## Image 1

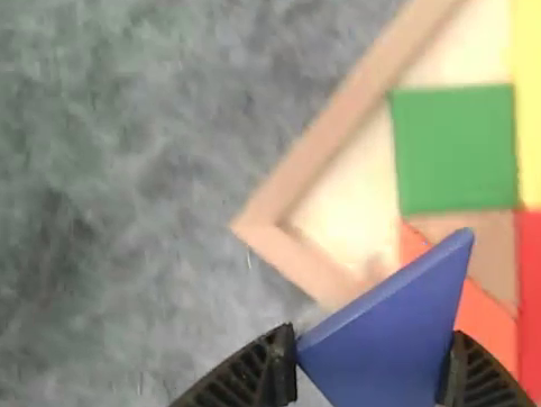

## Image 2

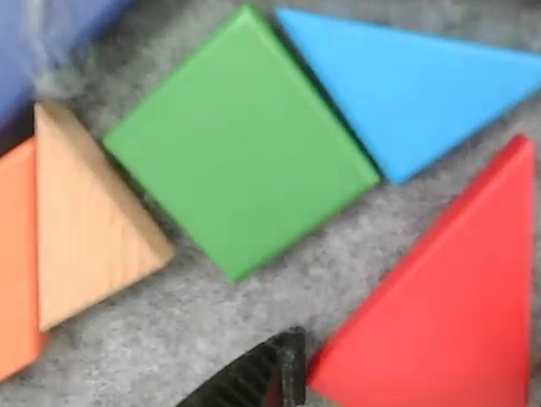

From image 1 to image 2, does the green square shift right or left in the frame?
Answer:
left
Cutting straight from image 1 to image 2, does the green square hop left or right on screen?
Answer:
left
